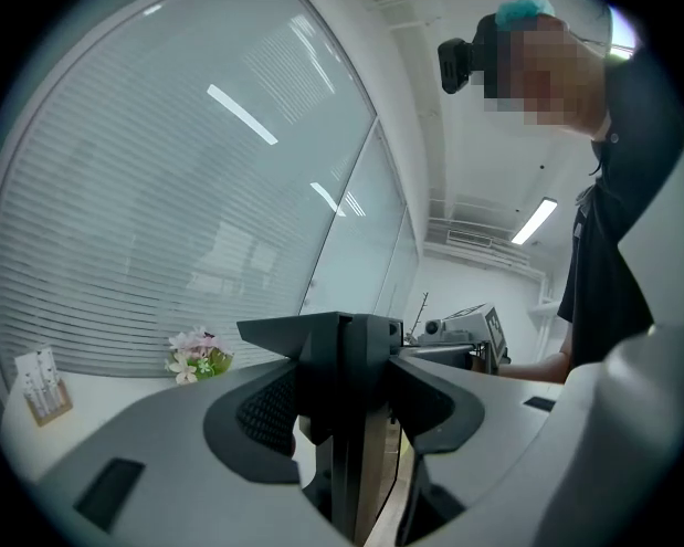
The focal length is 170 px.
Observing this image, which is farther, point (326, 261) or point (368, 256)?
point (368, 256)

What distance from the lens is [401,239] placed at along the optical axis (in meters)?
1.89

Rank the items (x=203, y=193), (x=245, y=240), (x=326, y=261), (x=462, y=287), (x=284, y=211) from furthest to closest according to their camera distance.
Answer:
(x=462, y=287)
(x=326, y=261)
(x=284, y=211)
(x=245, y=240)
(x=203, y=193)

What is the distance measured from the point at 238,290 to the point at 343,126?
89.4cm

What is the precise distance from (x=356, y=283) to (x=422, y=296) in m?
2.54

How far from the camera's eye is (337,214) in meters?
0.82

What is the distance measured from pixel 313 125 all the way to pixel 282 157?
0.751 ft

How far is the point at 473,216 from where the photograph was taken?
2.52m

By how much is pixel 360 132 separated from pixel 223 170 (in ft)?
2.71

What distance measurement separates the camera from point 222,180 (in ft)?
1.23

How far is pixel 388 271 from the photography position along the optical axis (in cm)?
172.7

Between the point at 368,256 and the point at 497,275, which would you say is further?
the point at 497,275

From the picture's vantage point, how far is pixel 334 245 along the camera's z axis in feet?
2.83

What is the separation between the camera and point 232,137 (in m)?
0.35

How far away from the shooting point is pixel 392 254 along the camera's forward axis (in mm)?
1708

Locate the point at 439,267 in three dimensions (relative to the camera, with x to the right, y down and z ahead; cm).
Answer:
(205.0, -12.3, 321.2)

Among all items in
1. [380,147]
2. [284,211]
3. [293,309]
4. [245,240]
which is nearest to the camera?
[245,240]

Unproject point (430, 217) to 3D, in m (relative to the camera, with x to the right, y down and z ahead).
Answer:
(1.751, -1.129, 2.987)

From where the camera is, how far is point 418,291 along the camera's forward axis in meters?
3.23

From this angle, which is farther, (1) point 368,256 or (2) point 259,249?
(1) point 368,256

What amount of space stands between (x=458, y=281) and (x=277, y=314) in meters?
3.49

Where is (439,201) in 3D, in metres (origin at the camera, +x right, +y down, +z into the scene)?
(1.761, -1.317, 2.638)

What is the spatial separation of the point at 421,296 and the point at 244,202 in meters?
3.40
